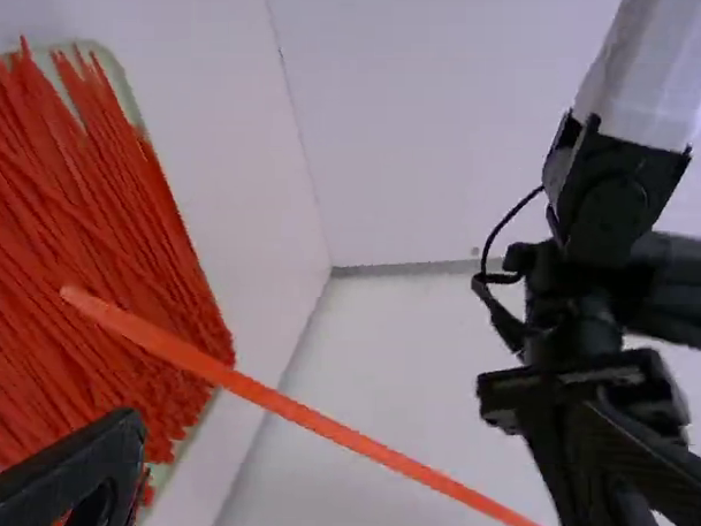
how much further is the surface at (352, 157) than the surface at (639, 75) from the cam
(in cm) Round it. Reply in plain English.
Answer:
Roughly 60 centimetres farther from the camera.
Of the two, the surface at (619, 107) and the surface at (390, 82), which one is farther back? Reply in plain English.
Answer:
That's the surface at (390, 82).
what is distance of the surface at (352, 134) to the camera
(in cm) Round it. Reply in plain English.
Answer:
I'd estimate 80 centimetres.
